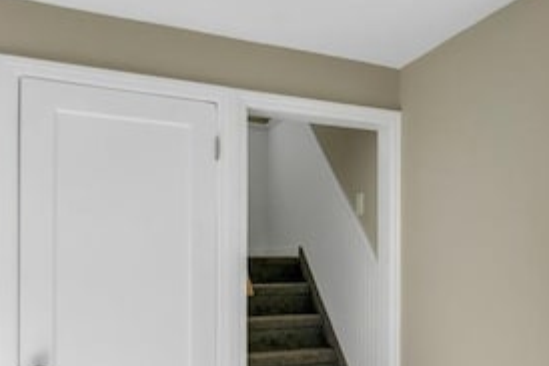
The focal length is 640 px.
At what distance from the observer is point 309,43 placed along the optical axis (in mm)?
3097

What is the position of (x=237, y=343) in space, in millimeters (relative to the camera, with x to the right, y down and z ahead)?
(-161, 724, 2902)

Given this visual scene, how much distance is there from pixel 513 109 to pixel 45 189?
1847 mm

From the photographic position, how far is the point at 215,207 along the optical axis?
9.66 ft

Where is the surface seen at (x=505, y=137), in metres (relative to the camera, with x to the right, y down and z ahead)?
(0.91, -0.19, 2.44)

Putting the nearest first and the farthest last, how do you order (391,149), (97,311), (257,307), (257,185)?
(97,311) < (391,149) < (257,307) < (257,185)

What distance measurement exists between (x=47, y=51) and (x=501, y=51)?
1.78m

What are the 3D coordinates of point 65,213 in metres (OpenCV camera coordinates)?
(-0.80, 0.14, 2.76)

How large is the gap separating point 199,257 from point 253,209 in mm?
2826

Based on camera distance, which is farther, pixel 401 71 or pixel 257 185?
pixel 257 185

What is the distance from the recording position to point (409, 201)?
125 inches

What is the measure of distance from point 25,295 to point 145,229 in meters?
0.51

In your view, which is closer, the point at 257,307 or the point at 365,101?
the point at 365,101

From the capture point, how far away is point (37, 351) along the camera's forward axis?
2653mm

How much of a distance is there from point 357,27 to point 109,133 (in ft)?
3.68

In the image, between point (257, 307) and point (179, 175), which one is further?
point (257, 307)

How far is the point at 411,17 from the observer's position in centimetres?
270

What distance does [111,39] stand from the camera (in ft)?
9.63

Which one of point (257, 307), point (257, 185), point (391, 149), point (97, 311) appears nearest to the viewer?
point (97, 311)

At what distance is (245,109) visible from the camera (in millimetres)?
3075

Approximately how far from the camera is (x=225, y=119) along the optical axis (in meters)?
3.01

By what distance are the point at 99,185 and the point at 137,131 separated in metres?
0.27

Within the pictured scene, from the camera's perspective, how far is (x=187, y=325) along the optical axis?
9.33 ft
